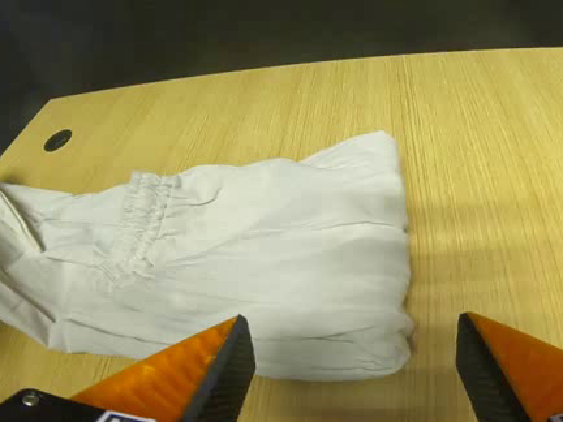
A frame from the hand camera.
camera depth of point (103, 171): 32.7 cm
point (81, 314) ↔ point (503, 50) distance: 38.8 cm
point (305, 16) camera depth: 29.0 cm
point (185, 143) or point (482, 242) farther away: point (185, 143)
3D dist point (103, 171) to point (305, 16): 21.9 cm
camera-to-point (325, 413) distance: 17.2 cm
